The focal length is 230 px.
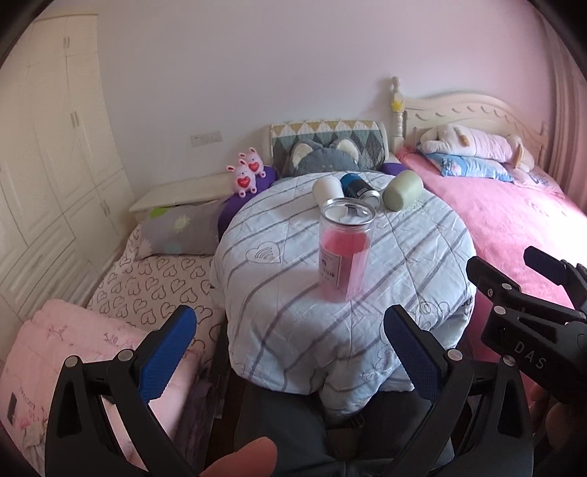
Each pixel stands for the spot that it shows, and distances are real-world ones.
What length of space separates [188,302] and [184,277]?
17.4cm

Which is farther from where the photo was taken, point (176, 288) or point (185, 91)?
point (185, 91)

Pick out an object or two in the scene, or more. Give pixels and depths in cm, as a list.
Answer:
- table (422,250): 36.0 cm
- jar (345,250): 25.6 cm

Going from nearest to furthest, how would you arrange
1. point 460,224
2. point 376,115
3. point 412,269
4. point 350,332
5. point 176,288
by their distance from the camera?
point 350,332, point 412,269, point 460,224, point 176,288, point 376,115

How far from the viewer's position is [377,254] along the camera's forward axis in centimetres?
37.5

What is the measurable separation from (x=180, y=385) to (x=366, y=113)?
5.342 feet

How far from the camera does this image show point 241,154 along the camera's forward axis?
3.593 ft

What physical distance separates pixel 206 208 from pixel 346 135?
899 millimetres

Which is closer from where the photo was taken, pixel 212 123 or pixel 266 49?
pixel 266 49

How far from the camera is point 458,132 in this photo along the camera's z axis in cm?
96.2

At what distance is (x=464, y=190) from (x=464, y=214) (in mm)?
252

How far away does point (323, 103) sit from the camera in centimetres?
122.3

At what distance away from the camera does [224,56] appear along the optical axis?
106.5cm

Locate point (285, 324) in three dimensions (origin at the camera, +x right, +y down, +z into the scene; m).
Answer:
(-0.005, 0.121, 0.314)

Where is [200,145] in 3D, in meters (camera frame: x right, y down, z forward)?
(-0.649, -0.711, 1.476)

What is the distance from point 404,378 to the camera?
309 millimetres

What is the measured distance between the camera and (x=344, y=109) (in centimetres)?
122.8

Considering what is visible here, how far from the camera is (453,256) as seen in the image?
0.335 metres
